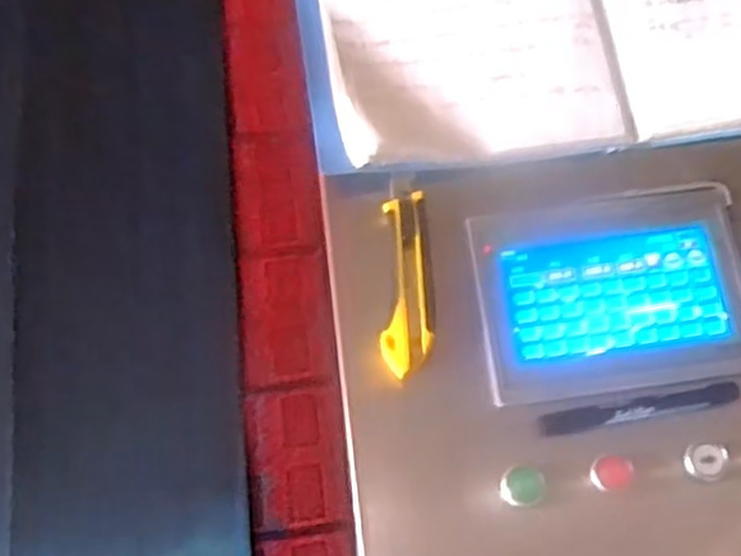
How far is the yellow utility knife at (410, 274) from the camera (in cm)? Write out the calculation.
Opposite edges: (406, 191), (405, 378)
Physical span across the view: about 13.3 cm
Apparent span = sqrt((406 - 405)^2 + (378 - 191)^2) = 187 px
Focal length: about 800 px
Depth = focal length * physical span / apparent span = 800 * 13.3 / 187 = 56.9 cm
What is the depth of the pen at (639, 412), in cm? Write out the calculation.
Opposite edges: (538, 427), (740, 391)
Physical span across the view: about 13.9 cm
Apparent span = sqrt((740 - 538)^2 + (427 - 391)^2) = 205 px
Depth = focal length * physical span / apparent span = 800 * 13.9 / 205 = 54.2 cm
